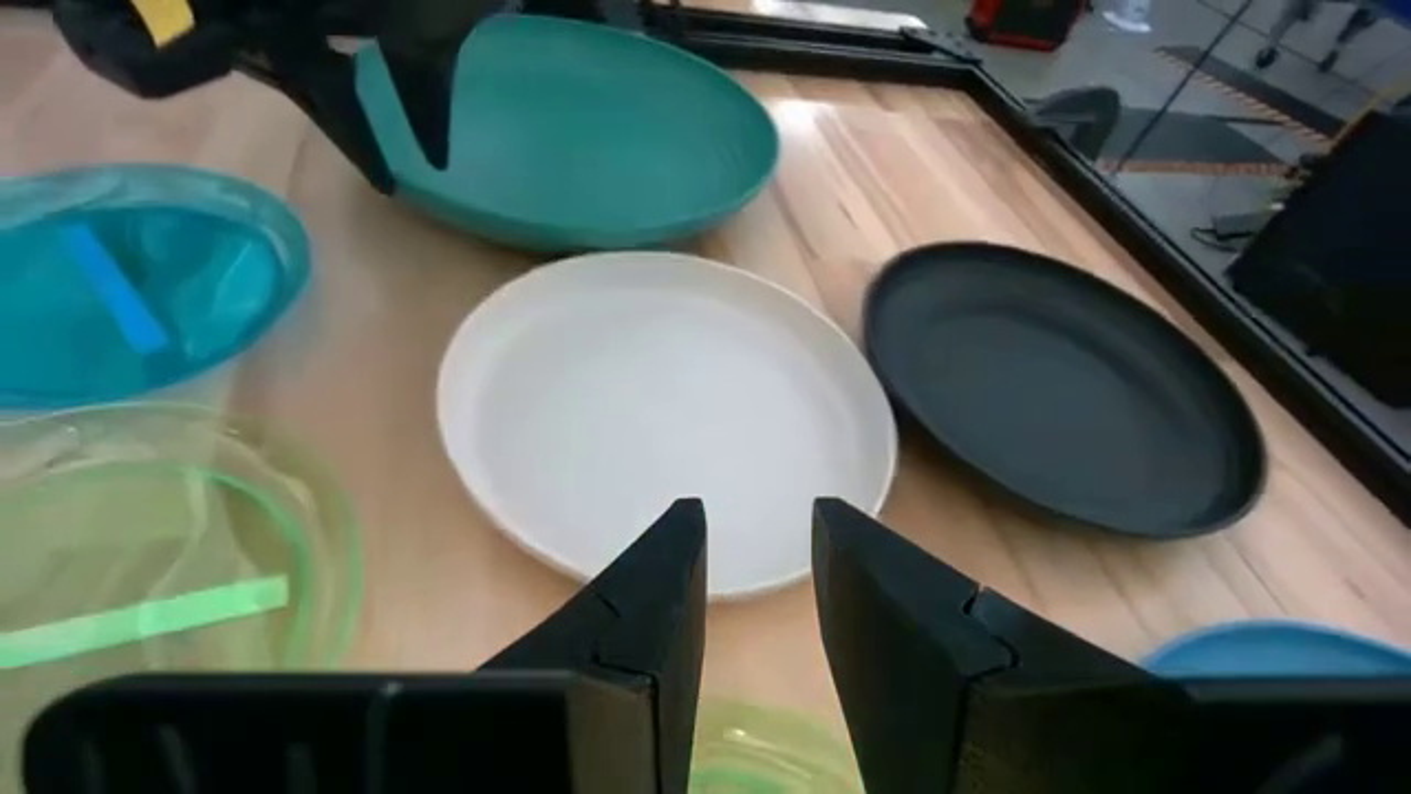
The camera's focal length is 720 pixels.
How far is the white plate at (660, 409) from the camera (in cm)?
29.0
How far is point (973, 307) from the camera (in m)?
0.40
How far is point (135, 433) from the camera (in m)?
0.26
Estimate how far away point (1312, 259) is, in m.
1.93
